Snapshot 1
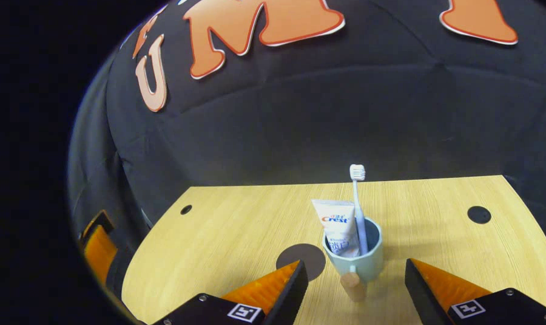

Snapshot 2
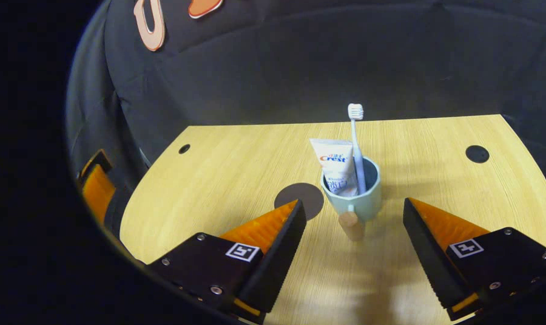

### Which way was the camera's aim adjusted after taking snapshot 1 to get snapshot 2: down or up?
Down

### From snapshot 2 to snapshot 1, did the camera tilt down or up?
Up

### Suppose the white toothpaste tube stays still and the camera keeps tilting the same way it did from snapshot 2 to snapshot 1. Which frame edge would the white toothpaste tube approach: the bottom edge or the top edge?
The bottom edge

